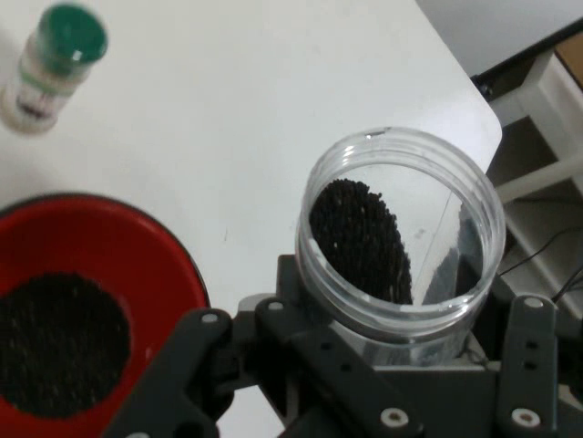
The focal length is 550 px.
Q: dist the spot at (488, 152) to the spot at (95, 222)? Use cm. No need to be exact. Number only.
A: 56
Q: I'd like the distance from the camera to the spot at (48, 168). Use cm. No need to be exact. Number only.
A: 38
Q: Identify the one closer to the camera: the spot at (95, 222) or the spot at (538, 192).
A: spot at (95, 222)
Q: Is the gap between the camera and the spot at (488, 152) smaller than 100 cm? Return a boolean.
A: true
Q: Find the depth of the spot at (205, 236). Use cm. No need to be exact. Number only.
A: 44
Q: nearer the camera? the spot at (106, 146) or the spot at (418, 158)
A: spot at (418, 158)
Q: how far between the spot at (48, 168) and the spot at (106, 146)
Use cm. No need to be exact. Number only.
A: 5
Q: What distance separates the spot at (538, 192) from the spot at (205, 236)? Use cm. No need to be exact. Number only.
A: 102
